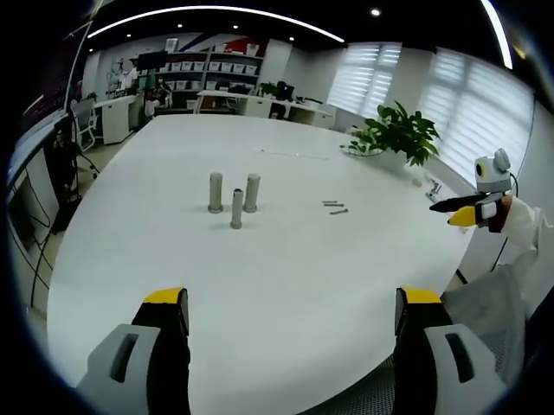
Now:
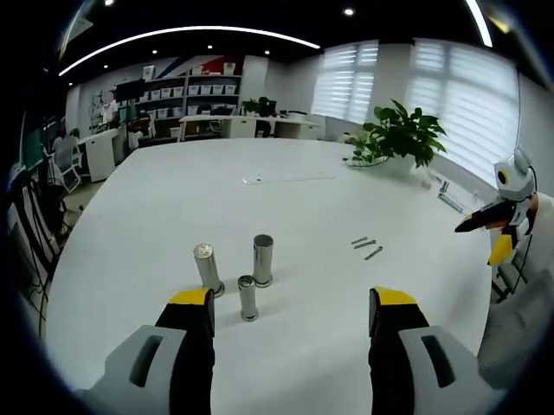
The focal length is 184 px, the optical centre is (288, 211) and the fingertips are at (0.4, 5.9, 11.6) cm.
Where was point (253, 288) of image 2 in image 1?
[242, 207]
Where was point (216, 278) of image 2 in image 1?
[219, 202]
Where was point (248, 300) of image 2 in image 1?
[236, 210]
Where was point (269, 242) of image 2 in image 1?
[258, 179]
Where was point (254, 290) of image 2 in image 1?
[241, 209]
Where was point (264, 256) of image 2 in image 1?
[253, 189]
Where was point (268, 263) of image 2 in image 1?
[255, 195]
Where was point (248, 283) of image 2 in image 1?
[239, 194]
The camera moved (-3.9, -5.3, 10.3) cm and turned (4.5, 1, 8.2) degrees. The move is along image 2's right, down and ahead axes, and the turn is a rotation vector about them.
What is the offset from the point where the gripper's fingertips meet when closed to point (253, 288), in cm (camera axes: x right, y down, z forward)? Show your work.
Match in image 1: (242, 207)
Lens distortion: too large to triangulate
Depth by eye ≈ 14.0 cm
Right of the camera ≈ -2.9 cm
Down from the camera ≈ 6.4 cm
Offset = (right, down, depth) − fingertips = (-2.9, 6.4, 14.0) − (0.4, 5.9, 11.6) = (-3.3, 0.5, 2.4) cm
Between the fingers? no
